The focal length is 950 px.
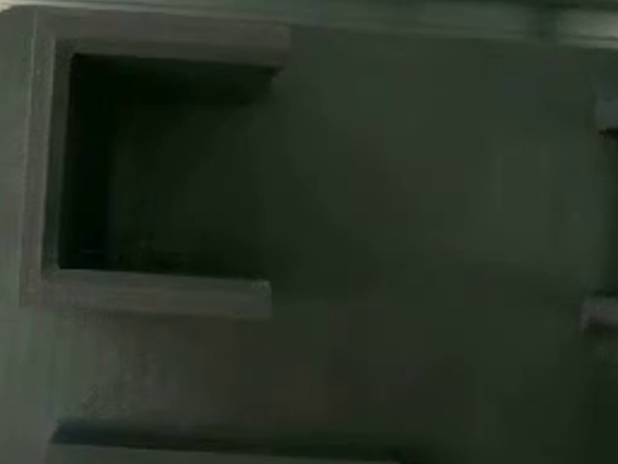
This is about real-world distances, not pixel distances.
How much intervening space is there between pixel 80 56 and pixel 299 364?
0.067 m

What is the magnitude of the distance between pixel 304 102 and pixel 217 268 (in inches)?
1.24

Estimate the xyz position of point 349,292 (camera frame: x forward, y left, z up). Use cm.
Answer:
(16.5, -0.7, -1.0)

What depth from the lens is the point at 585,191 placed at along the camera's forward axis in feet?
0.565

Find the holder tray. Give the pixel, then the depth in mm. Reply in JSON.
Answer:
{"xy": [470, 258], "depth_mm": 169}

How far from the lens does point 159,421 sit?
15.9 centimetres

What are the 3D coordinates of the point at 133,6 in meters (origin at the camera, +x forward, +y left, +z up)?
(0.165, 0.031, 0.040)

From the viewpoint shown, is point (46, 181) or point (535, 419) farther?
point (535, 419)

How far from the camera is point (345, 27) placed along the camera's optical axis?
17.3 centimetres

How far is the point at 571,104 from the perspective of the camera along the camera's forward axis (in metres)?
0.171

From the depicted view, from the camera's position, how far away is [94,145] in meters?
0.146

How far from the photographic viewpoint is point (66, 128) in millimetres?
121

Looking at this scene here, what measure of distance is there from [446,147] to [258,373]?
0.050m

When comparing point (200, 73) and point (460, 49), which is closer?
point (200, 73)

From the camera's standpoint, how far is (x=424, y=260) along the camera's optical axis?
16.7 centimetres

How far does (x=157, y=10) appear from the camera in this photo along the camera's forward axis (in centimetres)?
16.7

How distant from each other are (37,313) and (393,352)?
0.061 m
